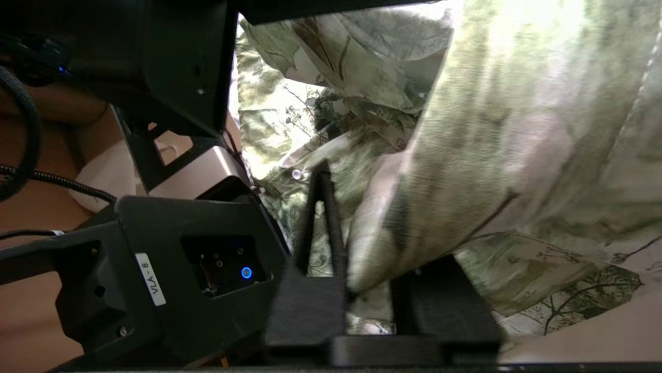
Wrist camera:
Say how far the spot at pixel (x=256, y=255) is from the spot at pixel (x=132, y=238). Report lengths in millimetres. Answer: 158
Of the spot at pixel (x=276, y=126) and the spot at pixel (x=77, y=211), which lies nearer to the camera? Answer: spot at pixel (x=276, y=126)
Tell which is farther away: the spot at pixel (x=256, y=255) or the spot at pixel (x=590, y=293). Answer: spot at pixel (x=256, y=255)
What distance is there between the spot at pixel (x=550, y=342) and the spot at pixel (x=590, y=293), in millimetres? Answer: 55
